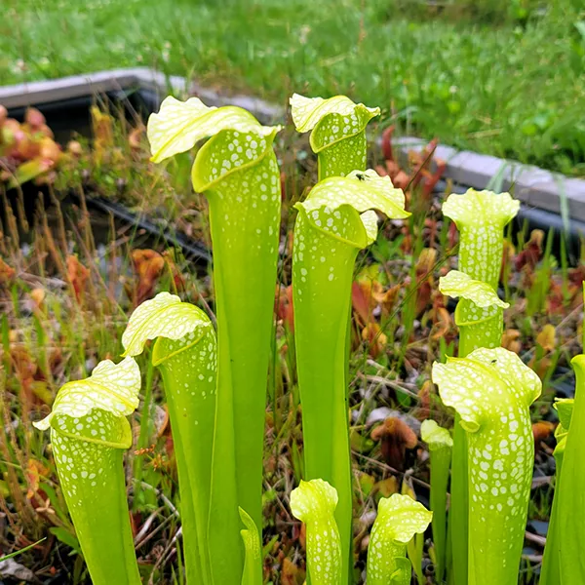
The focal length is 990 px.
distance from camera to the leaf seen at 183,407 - 48.3 centimetres.
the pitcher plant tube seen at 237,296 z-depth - 45.9 centimetres.
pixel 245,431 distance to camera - 48.2 centimetres.
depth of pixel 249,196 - 44.7 centimetres.
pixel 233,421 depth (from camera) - 47.7 centimetres.
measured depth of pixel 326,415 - 48.8 centimetres.
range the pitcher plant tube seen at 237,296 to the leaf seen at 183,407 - 6.5 centimetres.
